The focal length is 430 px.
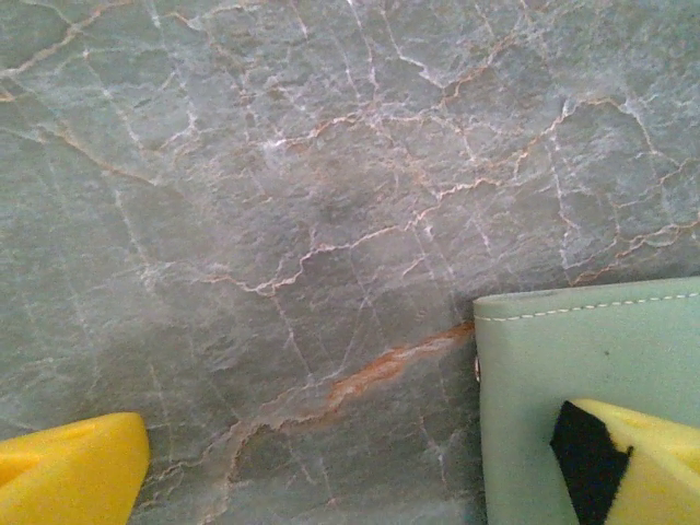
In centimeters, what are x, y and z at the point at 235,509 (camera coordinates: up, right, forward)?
(-5.8, -2.6, 10.0)

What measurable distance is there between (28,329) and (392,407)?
0.273 feet

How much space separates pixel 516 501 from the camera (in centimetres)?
9.4

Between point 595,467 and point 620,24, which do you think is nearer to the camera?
point 595,467

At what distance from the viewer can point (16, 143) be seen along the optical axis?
91 mm

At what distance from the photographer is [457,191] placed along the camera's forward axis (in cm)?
10.0

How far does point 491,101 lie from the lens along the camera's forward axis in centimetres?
10.0

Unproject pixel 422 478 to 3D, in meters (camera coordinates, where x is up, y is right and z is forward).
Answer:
(-0.052, 0.019, 0.104)

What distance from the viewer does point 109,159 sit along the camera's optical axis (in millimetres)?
93

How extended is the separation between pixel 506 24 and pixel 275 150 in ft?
0.201

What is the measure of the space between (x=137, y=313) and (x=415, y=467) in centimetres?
7.4

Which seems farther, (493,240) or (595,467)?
(493,240)

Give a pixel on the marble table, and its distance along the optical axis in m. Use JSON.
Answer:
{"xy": [275, 220], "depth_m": 0.097}

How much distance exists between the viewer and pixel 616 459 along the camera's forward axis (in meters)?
0.073

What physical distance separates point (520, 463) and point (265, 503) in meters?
0.059

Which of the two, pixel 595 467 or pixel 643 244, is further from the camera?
pixel 643 244

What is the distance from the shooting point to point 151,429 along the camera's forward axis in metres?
0.097

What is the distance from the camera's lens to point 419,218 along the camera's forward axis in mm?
100
